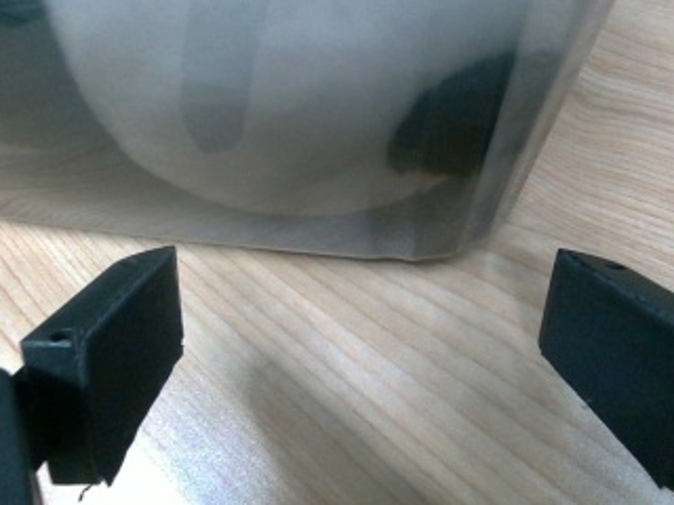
Question: How far from the camera would you say the box wall at pixel x=291, y=127 is? Roughly is fine. Answer in a sentence.
Answer: The box wall at pixel x=291, y=127 sits 3 inches from the camera.

Question: which of pixel x=150, y=184 and pixel x=672, y=468 does the camera see from farther away
Answer in a sentence.
Answer: Checking pixel x=150, y=184 against pixel x=672, y=468, the farther from the camera turns out to be pixel x=150, y=184.

Question: What's the range from the camera to pixel x=121, y=81? Roughly is fine. Answer in a sentence.
Answer: In this image, the depth of pixel x=121, y=81 is roughly 3 inches.

Question: How much distance separates the camera from pixel x=632, y=350? Roughly is fine. Answer in a sentence.
Answer: The distance between the lens and pixel x=632, y=350 is 3 inches.

Question: Pixel x=565, y=362 is it farther from camera than pixel x=597, y=83? (Y/N)
Answer: N.

